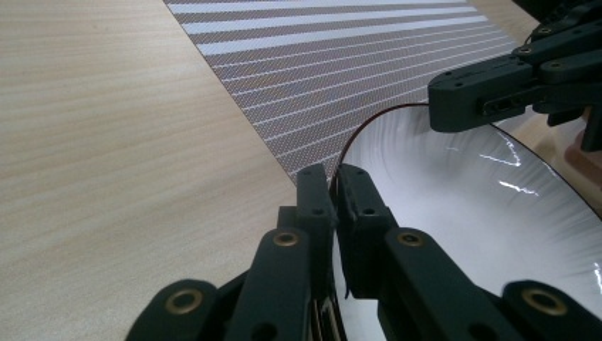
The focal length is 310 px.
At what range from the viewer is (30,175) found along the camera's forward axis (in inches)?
5.06

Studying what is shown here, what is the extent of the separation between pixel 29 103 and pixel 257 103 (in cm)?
11.4

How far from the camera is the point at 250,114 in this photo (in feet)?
0.62

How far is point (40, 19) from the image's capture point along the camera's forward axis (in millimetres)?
174

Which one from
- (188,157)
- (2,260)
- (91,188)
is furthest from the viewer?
(188,157)

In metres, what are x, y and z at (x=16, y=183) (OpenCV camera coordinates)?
(-0.117, 0.006, 0.125)

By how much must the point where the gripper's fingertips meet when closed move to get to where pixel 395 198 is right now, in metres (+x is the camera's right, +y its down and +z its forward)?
(0.043, 0.008, 0.060)

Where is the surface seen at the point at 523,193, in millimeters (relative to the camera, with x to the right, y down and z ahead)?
(133, 14, 183)

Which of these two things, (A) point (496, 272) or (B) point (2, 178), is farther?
(A) point (496, 272)

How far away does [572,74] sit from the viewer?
0.12 meters

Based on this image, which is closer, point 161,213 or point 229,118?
point 161,213

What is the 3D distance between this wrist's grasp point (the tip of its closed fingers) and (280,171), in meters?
0.07

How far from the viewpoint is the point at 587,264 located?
16.5 centimetres

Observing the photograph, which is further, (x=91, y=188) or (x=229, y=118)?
(x=229, y=118)

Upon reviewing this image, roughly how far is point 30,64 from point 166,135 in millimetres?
77

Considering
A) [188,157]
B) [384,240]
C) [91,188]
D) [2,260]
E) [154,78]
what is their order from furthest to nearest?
[154,78] > [188,157] > [91,188] > [2,260] > [384,240]

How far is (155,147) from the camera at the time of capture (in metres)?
0.16

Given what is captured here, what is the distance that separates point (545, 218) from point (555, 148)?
6.17 inches

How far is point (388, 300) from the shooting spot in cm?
7.3

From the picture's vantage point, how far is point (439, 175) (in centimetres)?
18.6

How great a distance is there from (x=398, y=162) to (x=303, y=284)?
13.1 centimetres

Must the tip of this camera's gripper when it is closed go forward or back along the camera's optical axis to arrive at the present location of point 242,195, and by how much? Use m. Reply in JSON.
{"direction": "forward", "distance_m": 0.044}

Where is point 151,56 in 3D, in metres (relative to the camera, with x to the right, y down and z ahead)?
(-0.092, -0.070, 0.188)

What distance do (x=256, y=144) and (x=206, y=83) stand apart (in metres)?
0.05

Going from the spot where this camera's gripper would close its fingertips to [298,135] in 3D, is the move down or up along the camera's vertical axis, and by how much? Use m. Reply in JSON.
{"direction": "up", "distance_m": 0.029}

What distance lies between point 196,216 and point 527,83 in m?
0.15

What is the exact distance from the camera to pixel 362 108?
9.14 inches
